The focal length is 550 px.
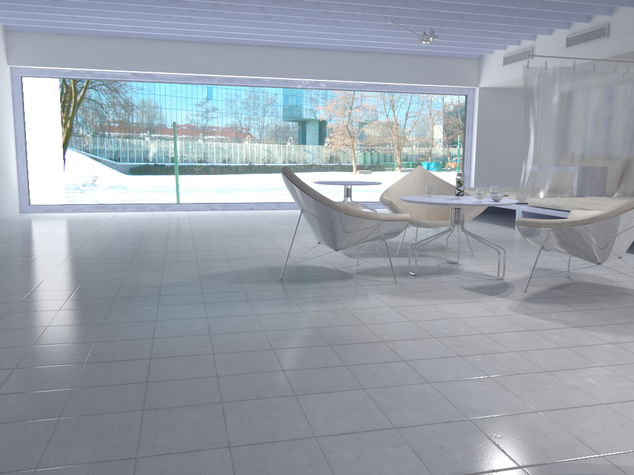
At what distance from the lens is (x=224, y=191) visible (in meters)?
10.0

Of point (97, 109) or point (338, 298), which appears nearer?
point (338, 298)

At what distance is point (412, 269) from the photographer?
13.3 feet

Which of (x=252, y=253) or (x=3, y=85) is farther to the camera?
(x=3, y=85)

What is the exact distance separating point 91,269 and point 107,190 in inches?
237

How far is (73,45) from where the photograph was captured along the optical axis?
24.6 ft

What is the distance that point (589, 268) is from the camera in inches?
165

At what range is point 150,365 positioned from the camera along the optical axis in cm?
215

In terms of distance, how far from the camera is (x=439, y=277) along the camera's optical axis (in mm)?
3822

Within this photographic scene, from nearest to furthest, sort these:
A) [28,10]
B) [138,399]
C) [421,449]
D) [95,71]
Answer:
[421,449]
[138,399]
[28,10]
[95,71]

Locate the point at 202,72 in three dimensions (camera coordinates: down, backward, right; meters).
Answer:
(-2.40, -7.94, -1.66)

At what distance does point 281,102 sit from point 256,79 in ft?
5.84

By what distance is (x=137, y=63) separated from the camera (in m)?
7.72

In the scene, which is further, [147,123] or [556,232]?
[147,123]

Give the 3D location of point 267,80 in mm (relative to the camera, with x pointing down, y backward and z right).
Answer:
(-2388, -8319, -755)

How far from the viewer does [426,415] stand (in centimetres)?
175

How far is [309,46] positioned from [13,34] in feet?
13.2

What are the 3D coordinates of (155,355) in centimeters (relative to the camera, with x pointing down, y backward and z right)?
(49, -226, -67)

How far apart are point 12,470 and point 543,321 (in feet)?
7.85

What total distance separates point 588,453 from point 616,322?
1.48m

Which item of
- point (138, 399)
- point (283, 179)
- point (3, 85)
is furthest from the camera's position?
point (3, 85)

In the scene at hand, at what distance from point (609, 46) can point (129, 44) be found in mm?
6143

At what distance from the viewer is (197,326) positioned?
8.69ft
